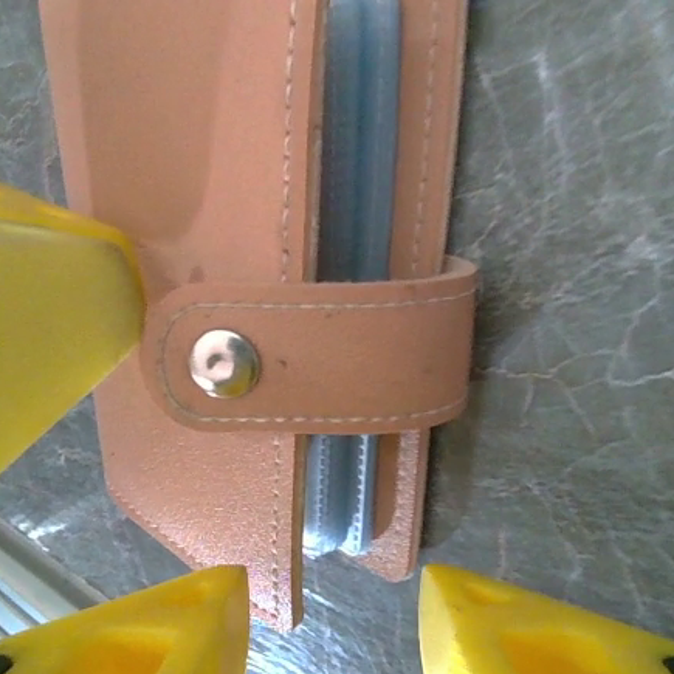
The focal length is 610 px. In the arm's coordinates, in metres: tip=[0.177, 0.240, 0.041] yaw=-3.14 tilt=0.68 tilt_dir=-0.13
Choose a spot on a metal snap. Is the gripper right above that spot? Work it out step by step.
Metal snap: pixel (226, 366)
Spot straight below the gripper: (411, 527)
Error right in the picture ≈ -0.012 m
Error up in the picture ≈ 0.037 m
Picture right, in the arm's axes = (cos(yaw), sin(yaw)) = (cos(-3.14), sin(-3.14)) = (-1.000, -0.002)
Picture up, in the arm's axes = (-sin(yaw), cos(yaw)) = (0.002, -1.000)
Move = error right × picture right + error up × picture up = -0.012 × (-1.000, -0.002) + 0.037 × (0.002, -1.000) = (0.012, -0.037) m
Target = tip + move = (0.177, 0.240) + (0.012, -0.037) = (0.189, 0.203) m
Length of the move = √(0.012² + (-0.037)²) = 0.039 m
Lined up (within 0.02 m)? 0.039 ≥ 0.02, so no
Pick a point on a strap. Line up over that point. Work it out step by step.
Strap: pixel (327, 366)
Spot straight below the gripper: (411, 527)
Error right in the picture ≈ -0.002 m
Error up in the picture ≈ 0.037 m
Picture right, in the arm's axes = (cos(yaw), sin(yaw)) = (cos(-3.14), sin(-3.14)) = (-1.000, -0.002)
Picture up, in the arm's axes = (-sin(yaw), cos(yaw)) = (0.002, -1.000)
Move = error right × picture right + error up × picture up = -0.002 × (-1.000, -0.002) + 0.037 × (0.002, -1.000) = (0.002, -0.037) m
Target = tip + move = (0.177, 0.240) + (0.002, -0.037) = (0.179, 0.203) m
Length of the move = √(0.002² + (-0.037)²) = 0.037 m
Lined up before moving (within 0.02 m)? 0.037 ≥ 0.02, so no
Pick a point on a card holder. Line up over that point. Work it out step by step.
Card holder: pixel (203, 138)
Spot straight below the gripper: (411, 527)
Error right in the picture ≈ -0.027 m
Error up in the picture ≈ 0.066 m
Picture right, in the arm's axes = (cos(yaw), sin(yaw)) = (cos(-3.14), sin(-3.14)) = (-1.000, -0.002)
Picture up, in the arm's axes = (-sin(yaw), cos(yaw)) = (0.002, -1.000)
Move = error right × picture right + error up × picture up = -0.027 × (-1.000, -0.002) + 0.066 × (0.002, -1.000) = (0.027, -0.066) m
Target = tip + move = (0.177, 0.240) + (0.027, -0.066) = (0.204, 0.174) m
Length of the move = √(0.027² + (-0.066)²) = 0.071 m
Lined up before moving (within 0.02 m)? 0.071 ≥ 0.02, so no
